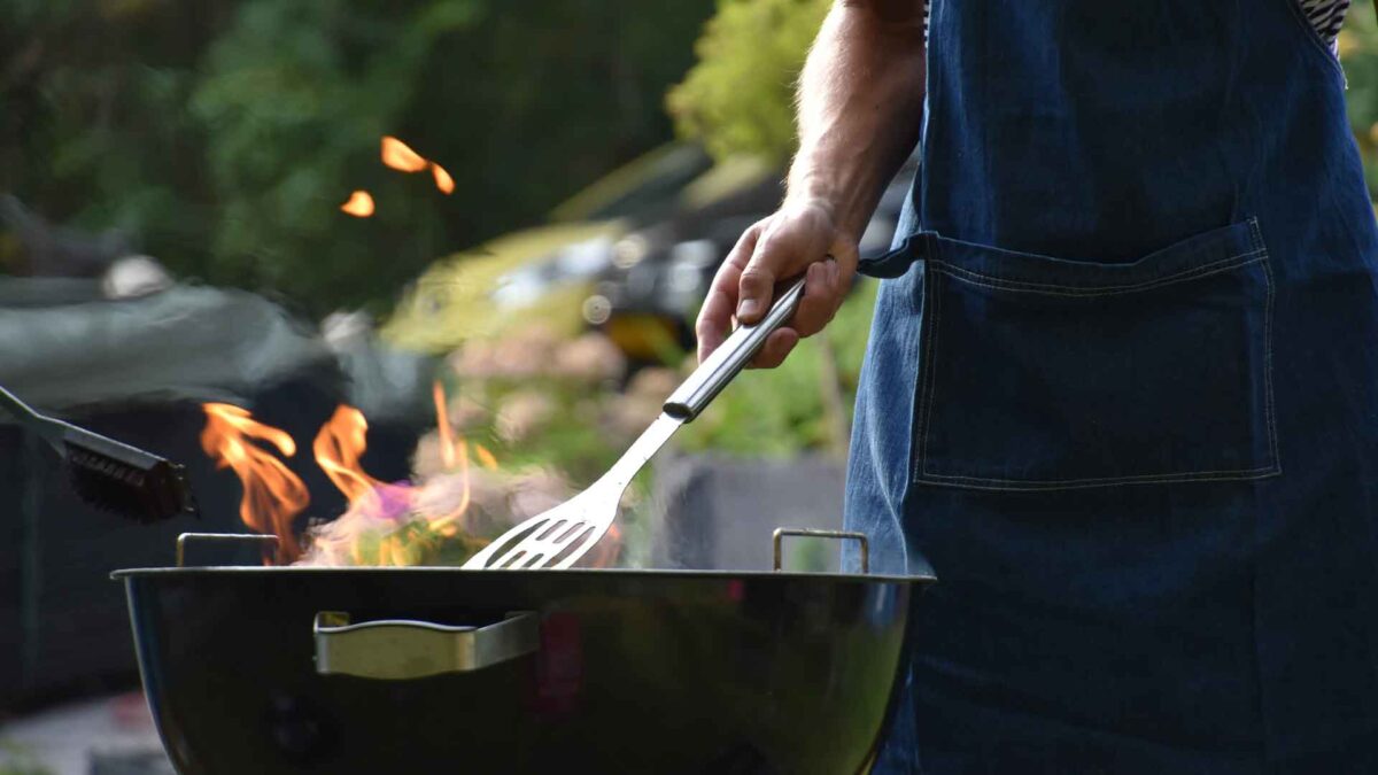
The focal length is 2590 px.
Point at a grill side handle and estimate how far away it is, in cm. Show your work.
Position in the image: (418, 646)
Edges: (316, 650), (539, 642)
Apparent size = √((539 - 316)² + (650 - 642)²) = 223 px
Physical size ≈ 14.3 cm
Depth = focal length · physical size / apparent size = 2590 · 14.3 / 223 = 166.1 cm
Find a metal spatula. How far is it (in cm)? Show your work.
Position in the image: (605, 493)
Edges: (464, 567), (800, 294)
Apparent size = √((800 - 464)² + (567 - 294)²) = 433 px
Physical size ≈ 32.0 cm
Depth = focal length · physical size / apparent size = 2590 · 32.0 / 433 = 191.4 cm
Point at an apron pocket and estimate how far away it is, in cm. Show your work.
Position in the image: (1096, 365)
Edges: (919, 377), (1269, 355)
Apparent size = √((1269 - 919)² + (377 - 355)²) = 351 px
Physical size ≈ 27.1 cm
Depth = focal length · physical size / apparent size = 2590 · 27.1 / 351 = 200.0 cm
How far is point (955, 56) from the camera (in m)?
2.083
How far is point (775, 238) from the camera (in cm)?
205.0
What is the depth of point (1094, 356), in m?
2.003
